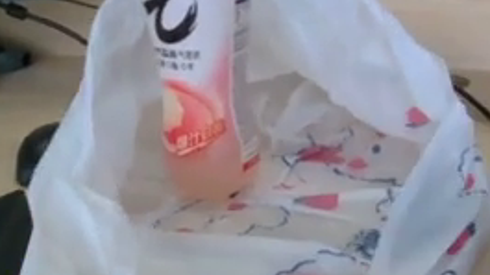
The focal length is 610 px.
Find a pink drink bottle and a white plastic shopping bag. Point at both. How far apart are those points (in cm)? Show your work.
Pink drink bottle: pixel (189, 50), depth ≈ 38.3 cm
White plastic shopping bag: pixel (378, 251), depth ≈ 34.1 cm
Gap across the image ≈ 16.5 cm
Depth gap = 38.3 - 34.1 = 4.2 cm
Straight-line distance = √(gap across the image² + depth gap²) = √(16.5² + 4.2²) = 17.0 cm
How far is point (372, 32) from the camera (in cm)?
45.6
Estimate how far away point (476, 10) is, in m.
0.60
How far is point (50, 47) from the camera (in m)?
0.78
